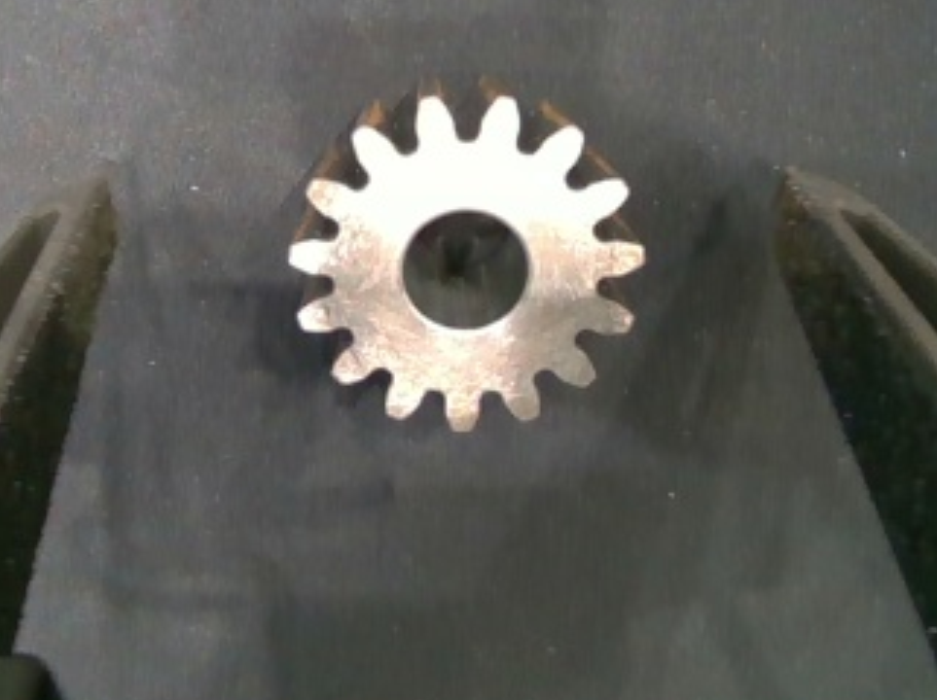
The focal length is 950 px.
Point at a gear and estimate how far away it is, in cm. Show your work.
Pixel: (453, 196)
Edges: (328, 160), (574, 338)
Size in pixels = √((574 − 328)² + (338 − 160)²) = 304 px
Physical size ≈ 3.8 cm
Distance = focal length × physical size ÷ size in pixels = 950 × 3.8 ÷ 304 = 11.9 cm
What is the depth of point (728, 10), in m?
0.125
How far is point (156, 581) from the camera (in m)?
0.156
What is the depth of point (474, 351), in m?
0.121
